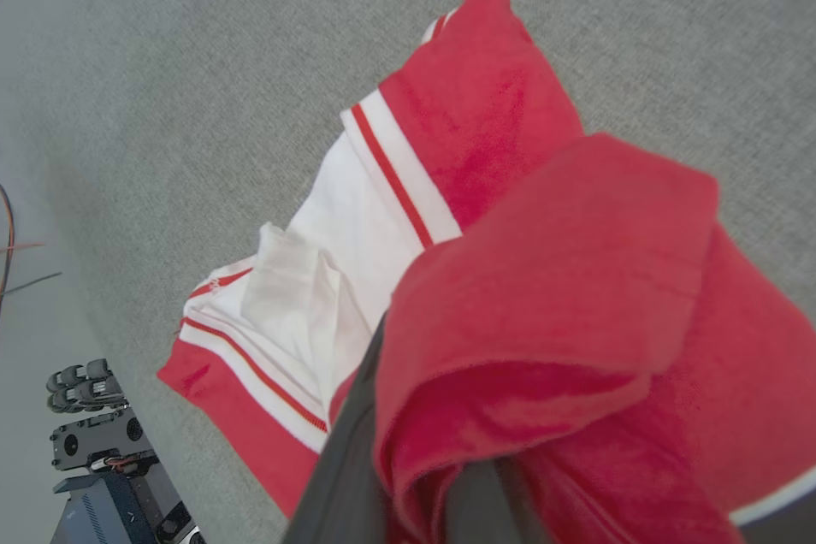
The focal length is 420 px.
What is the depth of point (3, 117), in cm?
28.4
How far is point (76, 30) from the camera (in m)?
0.26
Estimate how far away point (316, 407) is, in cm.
15.2
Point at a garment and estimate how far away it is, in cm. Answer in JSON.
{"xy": [466, 119], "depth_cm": 13.8}
